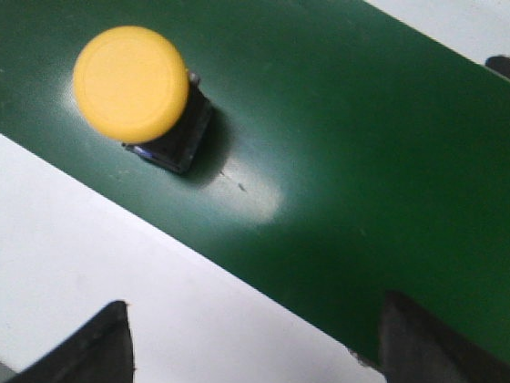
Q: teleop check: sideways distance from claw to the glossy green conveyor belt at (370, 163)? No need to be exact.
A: 0.05 m right
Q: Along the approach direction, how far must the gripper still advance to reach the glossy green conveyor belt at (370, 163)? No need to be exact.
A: 0.12 m
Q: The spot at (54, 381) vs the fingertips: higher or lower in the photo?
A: lower
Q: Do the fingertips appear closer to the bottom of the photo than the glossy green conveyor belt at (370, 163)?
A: yes
